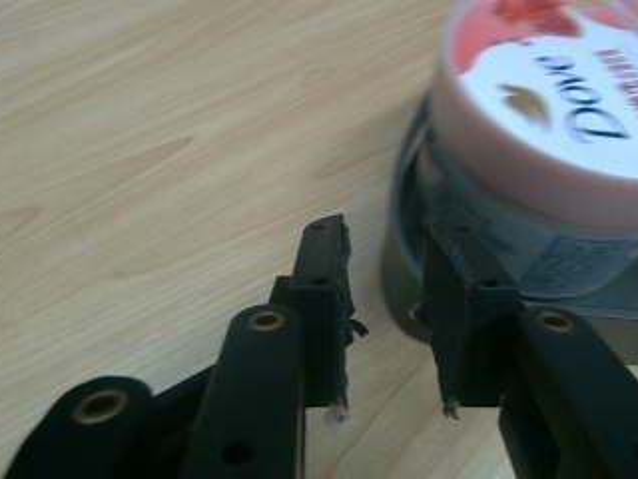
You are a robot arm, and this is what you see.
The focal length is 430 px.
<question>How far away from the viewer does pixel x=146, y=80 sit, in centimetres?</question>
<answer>approx. 23.5 centimetres</answer>
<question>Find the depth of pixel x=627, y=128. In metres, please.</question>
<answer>approx. 0.107 metres</answer>
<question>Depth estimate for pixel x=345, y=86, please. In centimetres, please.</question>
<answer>approx. 22.6 centimetres</answer>
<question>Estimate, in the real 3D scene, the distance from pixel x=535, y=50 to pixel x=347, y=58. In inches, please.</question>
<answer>approx. 5.1 inches</answer>
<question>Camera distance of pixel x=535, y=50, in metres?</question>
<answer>approx. 0.125 metres</answer>
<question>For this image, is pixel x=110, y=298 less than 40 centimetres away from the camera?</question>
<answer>yes</answer>
